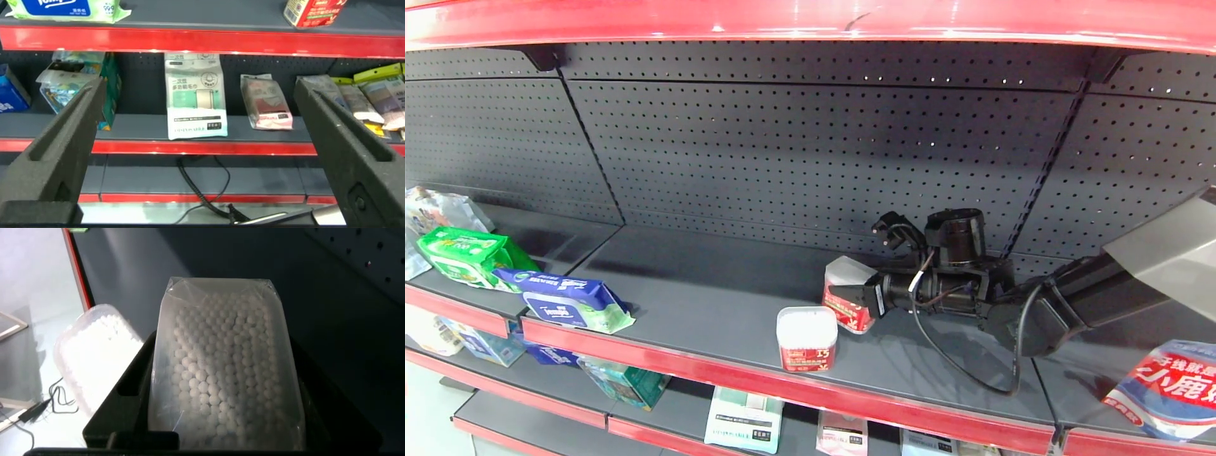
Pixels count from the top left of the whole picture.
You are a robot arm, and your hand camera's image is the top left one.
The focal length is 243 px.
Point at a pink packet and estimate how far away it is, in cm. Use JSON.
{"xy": [266, 101], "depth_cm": 76.9}
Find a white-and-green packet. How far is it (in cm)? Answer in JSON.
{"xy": [197, 94], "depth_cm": 71.7}
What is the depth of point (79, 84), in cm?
58.5
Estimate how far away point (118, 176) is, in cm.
104.1
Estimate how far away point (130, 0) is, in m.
0.440
